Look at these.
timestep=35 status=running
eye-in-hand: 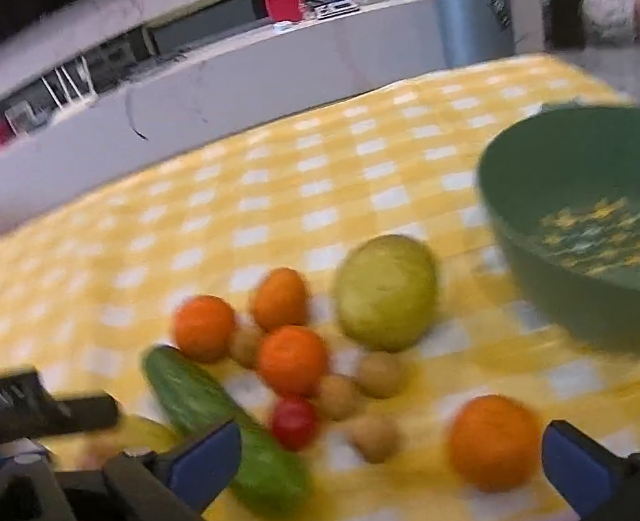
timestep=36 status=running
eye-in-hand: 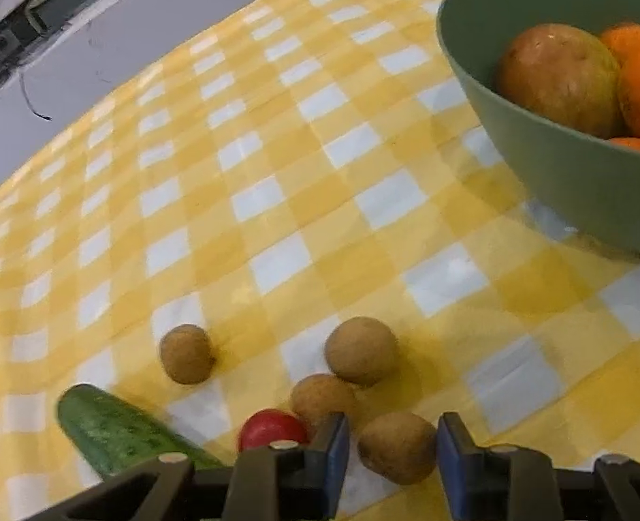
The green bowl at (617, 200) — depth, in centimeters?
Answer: 13.7
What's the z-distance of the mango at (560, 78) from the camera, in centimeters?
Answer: 18.4
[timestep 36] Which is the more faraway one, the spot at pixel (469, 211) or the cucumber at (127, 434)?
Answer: spot at pixel (469, 211)
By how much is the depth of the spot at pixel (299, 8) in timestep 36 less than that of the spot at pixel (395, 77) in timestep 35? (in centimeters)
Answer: 125.1
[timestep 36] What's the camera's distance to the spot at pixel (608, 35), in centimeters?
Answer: 20.4
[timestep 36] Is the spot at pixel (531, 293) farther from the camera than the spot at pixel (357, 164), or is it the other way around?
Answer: spot at pixel (357, 164)
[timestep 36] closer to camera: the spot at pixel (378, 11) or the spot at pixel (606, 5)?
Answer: spot at pixel (606, 5)
